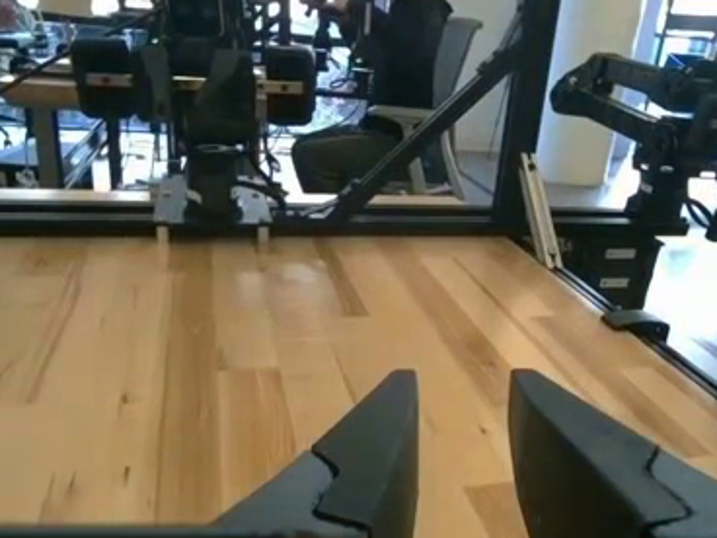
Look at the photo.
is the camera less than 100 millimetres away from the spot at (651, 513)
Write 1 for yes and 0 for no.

1

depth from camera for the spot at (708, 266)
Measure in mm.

3256

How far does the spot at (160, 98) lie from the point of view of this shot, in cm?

54

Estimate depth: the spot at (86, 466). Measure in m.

0.36

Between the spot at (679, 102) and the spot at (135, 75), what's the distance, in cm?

62

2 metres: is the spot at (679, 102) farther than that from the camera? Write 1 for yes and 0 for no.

0

